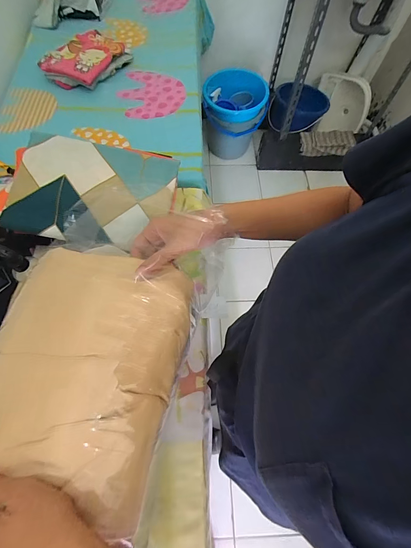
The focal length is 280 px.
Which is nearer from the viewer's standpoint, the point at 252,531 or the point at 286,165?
the point at 252,531

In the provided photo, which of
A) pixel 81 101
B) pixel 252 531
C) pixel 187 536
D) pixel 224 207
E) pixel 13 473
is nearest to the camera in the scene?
pixel 13 473

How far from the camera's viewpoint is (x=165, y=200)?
0.596 meters

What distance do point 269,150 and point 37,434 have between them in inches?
69.79

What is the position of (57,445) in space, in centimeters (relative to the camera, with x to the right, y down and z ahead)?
(-14.3, 16.4, 27.5)

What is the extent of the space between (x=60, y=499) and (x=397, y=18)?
2.229m

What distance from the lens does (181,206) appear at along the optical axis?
0.700 meters

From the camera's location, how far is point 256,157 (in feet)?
5.686

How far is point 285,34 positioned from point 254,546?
7.535 ft

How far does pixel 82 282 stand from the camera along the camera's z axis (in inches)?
13.65

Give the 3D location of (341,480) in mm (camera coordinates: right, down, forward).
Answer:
(76, 115, 167)

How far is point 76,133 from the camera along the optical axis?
0.771 m

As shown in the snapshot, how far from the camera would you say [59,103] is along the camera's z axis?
33.26 inches

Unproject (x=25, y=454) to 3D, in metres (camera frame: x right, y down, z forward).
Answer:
(-0.172, 0.170, 0.270)

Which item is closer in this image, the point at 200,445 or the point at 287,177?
the point at 200,445

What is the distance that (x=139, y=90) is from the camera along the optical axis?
87.2 cm

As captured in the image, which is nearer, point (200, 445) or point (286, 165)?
point (200, 445)

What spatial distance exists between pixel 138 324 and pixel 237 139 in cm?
154.9

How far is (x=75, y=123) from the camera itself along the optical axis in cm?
77.5

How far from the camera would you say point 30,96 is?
2.598 feet

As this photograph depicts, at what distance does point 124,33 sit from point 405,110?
1.411 m

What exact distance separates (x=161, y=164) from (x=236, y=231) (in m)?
0.301

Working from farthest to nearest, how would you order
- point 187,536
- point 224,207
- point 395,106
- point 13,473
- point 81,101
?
point 395,106
point 81,101
point 187,536
point 224,207
point 13,473
